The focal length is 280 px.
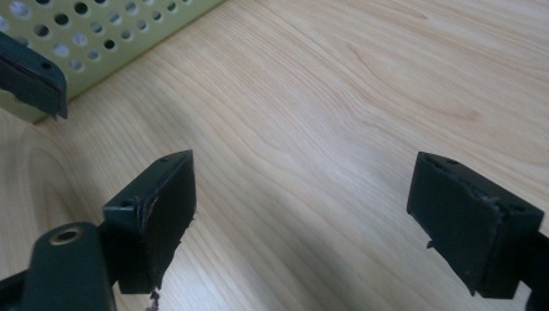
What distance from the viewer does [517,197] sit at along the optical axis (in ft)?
0.22

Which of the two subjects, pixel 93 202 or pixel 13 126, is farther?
pixel 13 126

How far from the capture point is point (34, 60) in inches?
4.33

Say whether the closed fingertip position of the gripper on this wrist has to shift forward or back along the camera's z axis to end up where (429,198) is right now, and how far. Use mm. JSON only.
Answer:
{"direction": "back", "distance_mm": 24}

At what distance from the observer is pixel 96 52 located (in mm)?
220

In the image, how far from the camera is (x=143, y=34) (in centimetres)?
23.4

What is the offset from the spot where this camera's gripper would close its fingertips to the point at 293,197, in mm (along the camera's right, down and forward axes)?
(2, 15, 45)

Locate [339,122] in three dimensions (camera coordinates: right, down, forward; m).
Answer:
(0.042, -0.021, 0.177)

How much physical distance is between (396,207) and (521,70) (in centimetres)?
12.4

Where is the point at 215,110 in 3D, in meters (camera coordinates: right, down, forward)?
(-0.041, -0.032, 0.199)

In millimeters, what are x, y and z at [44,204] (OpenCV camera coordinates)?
(-150, 31, 183)

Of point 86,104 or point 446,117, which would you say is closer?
point 446,117

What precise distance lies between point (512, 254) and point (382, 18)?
0.666 ft

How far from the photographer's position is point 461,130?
16.0cm

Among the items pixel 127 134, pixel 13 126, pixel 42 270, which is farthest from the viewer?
pixel 13 126

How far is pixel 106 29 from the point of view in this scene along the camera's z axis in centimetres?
21.4

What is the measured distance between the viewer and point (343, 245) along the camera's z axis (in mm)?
140

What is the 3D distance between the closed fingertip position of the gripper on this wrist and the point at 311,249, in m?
0.05

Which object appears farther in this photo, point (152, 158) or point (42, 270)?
point (152, 158)

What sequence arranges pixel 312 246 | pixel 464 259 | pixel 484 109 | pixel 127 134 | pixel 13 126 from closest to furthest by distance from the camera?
pixel 464 259
pixel 312 246
pixel 484 109
pixel 127 134
pixel 13 126

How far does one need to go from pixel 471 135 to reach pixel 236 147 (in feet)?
0.45

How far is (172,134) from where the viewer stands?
19.5 centimetres

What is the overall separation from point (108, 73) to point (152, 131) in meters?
0.08

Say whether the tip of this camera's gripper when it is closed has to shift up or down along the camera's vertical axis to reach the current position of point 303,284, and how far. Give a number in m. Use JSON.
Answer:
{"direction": "down", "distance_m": 0.053}

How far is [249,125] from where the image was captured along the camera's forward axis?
0.617ft

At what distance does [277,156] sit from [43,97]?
0.12m

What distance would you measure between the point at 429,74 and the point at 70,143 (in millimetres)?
258
